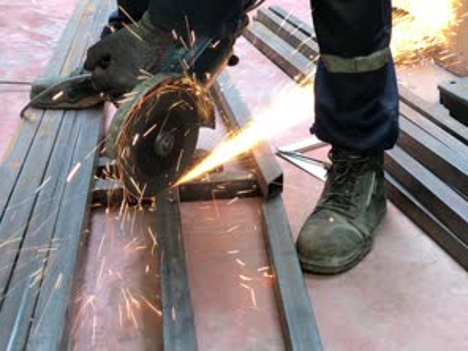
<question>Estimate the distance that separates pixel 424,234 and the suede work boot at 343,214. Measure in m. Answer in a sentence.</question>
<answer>My estimate is 0.21m.</answer>
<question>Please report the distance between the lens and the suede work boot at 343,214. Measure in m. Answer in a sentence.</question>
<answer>The suede work boot at 343,214 sits about 2.45m away.</answer>
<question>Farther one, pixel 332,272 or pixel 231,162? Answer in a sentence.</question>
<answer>Pixel 231,162 is the farther one.</answer>
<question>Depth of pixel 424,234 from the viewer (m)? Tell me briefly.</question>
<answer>Looks like 2.53m.</answer>
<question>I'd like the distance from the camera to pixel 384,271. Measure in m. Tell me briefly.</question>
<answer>Somewhere near 2.38m.</answer>
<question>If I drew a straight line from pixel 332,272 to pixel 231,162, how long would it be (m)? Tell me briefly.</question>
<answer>About 0.57m apart.</answer>
